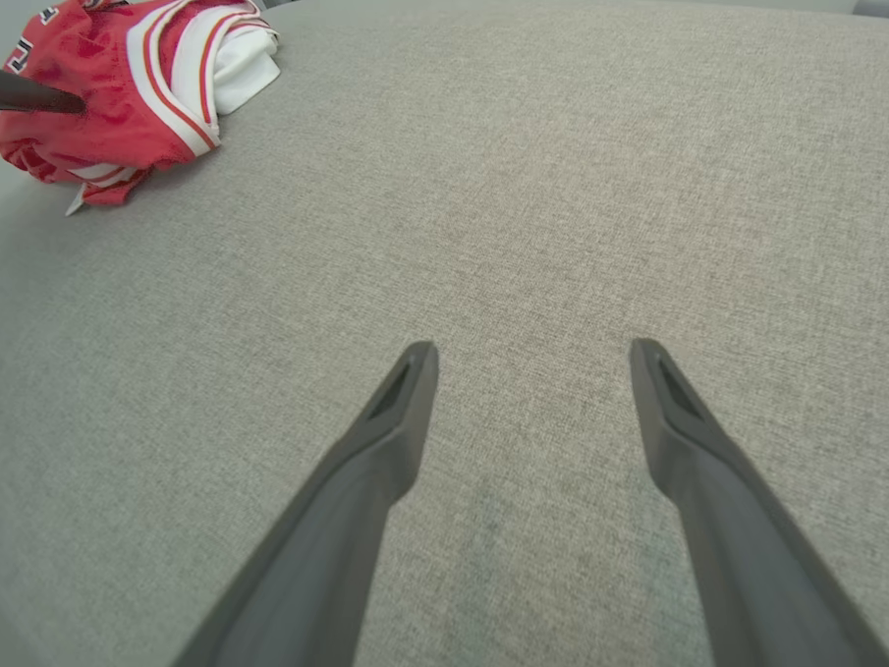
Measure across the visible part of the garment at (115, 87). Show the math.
True span ≈ 20.6 cm
Endpoints: (1, 155), (256, 4)
Apparent span = √((256 - 1)² + (155 - 4)²) = 296 px
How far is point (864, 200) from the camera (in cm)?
18.6
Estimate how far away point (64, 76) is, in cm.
27.0
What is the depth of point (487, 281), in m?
0.199
